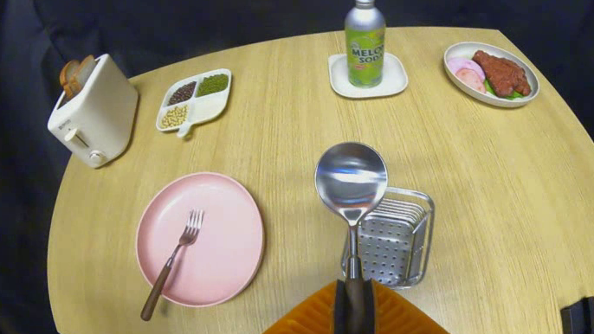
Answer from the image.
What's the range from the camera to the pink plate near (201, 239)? approx. 37 centimeters
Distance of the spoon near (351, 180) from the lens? approx. 16 centimeters
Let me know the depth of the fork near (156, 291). approx. 30 centimeters
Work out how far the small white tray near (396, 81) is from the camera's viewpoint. approx. 46 centimeters
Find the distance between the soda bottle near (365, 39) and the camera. approx. 37 centimeters
